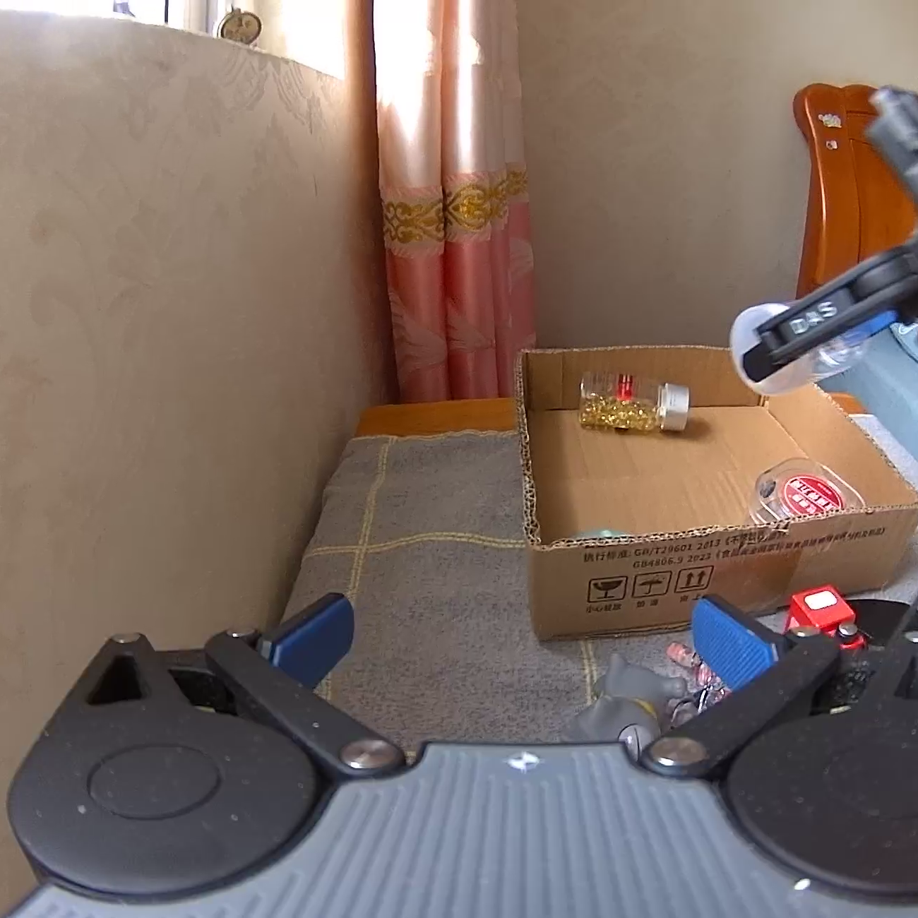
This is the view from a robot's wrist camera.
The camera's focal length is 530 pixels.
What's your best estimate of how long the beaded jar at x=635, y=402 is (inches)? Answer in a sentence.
The object referred to as the beaded jar at x=635, y=402 is roughly 3.5in long.
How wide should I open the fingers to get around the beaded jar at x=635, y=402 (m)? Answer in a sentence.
Measured across, the beaded jar at x=635, y=402 comes to 0.046m.
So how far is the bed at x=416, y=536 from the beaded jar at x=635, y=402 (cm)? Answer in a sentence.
The 3D distance between the bed at x=416, y=536 and the beaded jar at x=635, y=402 comes to 20.7cm.
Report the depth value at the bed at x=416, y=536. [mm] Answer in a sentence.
The camera is separated from the bed at x=416, y=536 by 357mm.
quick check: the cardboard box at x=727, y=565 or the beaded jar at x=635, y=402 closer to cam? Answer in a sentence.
In the depth comparison of the cardboard box at x=727, y=565 and the beaded jar at x=635, y=402, the closer one is the cardboard box.
